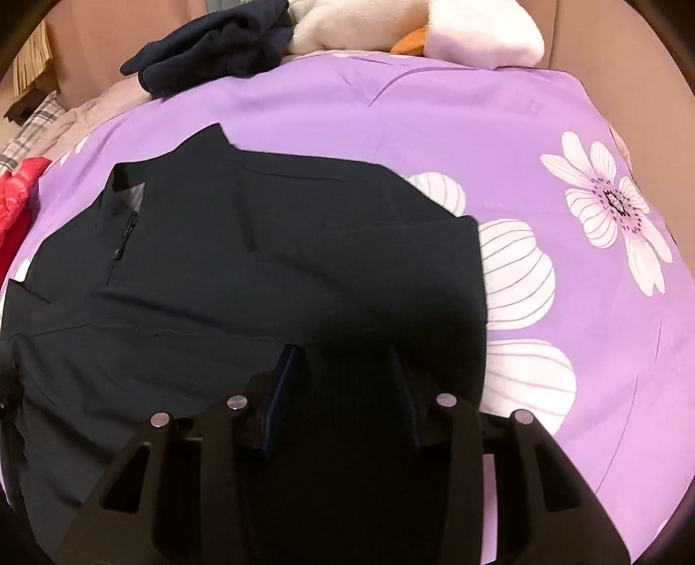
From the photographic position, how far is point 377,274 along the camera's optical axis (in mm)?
126

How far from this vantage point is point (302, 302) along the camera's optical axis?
5.09 inches

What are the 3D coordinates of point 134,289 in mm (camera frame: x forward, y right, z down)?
(143, -146, 6)

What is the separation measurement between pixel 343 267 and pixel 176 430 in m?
0.102

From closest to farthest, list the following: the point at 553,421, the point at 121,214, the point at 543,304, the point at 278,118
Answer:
the point at 553,421, the point at 543,304, the point at 121,214, the point at 278,118

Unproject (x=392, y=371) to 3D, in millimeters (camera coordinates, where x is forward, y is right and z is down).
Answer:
(102, 19, 36)

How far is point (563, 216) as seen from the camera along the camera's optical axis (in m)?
0.172

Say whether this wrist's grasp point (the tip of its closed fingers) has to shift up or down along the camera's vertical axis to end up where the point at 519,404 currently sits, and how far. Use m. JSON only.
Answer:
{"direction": "down", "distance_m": 0.026}

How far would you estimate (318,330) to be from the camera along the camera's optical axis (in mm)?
125

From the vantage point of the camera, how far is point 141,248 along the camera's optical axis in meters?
0.167

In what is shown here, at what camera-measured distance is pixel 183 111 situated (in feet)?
0.862

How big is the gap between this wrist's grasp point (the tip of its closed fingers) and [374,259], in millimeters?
49

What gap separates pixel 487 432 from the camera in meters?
0.066

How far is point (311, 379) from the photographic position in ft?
0.370

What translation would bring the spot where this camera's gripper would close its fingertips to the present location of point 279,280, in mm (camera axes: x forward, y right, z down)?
(6, -35, -37)

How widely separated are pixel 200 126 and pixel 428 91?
0.961 feet

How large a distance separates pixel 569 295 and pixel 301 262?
17.5 centimetres

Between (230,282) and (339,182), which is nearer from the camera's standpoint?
(230,282)

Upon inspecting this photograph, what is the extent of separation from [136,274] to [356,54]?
373 mm

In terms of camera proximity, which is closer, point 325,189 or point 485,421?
point 485,421

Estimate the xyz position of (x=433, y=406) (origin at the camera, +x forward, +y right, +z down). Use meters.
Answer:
(0.075, 0.028, 0.039)

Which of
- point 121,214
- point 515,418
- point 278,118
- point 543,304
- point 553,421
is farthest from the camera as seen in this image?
point 278,118

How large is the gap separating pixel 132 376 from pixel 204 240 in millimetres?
99

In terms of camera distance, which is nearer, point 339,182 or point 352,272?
point 352,272

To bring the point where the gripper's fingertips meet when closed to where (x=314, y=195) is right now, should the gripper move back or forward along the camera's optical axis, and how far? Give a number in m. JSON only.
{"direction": "forward", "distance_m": 0.034}

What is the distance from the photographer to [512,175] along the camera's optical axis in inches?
7.92
